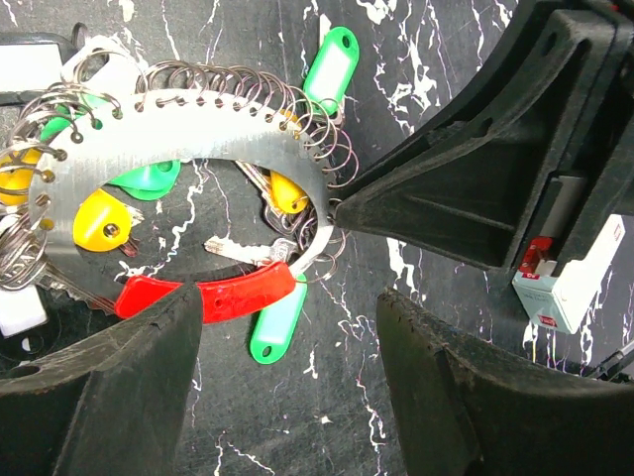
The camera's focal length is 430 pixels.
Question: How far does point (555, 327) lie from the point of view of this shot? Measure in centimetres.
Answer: It's 34.4 cm away.

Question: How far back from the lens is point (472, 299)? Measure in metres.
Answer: Roughly 0.309 m.

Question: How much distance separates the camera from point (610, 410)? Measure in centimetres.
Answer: The depth is 4.5 cm.

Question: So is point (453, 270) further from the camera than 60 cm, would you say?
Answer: nope

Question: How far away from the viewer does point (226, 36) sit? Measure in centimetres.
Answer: Roughly 18.4 cm.

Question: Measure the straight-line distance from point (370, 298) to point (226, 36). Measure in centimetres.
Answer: approx 15.6 cm

